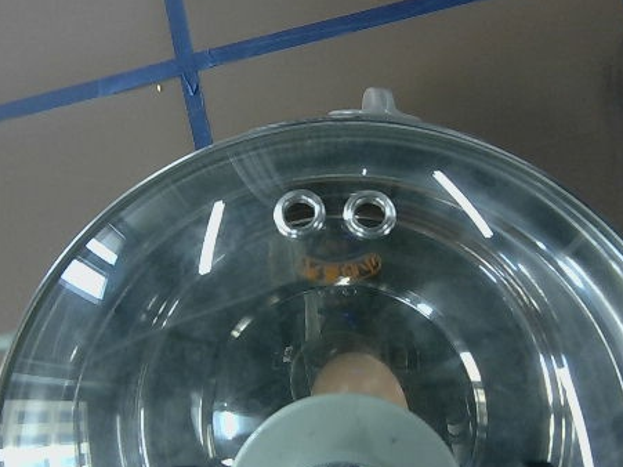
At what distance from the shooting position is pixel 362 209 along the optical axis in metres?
0.230

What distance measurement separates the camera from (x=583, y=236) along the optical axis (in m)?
0.201

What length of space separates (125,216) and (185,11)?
179 millimetres

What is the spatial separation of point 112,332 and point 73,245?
1.53 inches

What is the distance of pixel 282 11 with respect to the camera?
34.9cm

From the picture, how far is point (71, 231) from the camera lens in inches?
13.80

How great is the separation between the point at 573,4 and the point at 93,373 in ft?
0.983

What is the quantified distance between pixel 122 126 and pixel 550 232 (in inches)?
9.40

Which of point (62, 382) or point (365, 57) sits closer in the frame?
point (62, 382)

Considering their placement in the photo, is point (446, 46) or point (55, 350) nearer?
point (55, 350)

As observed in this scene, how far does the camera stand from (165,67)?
0.351 meters

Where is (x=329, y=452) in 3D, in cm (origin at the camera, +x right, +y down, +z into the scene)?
(0.5, 5.5, 16.0)

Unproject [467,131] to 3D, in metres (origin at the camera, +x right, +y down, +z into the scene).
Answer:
(0.083, -0.054, 0.341)

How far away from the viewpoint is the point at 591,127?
0.338m

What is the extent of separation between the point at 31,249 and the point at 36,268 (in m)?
0.011

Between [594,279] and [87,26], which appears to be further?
[87,26]

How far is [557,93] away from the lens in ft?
1.115

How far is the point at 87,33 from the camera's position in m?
0.355

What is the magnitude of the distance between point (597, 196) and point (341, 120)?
19.3cm

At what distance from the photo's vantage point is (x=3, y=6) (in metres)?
0.358

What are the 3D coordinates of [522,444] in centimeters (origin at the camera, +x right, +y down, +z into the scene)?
(8.3, 8.3, 25.0)
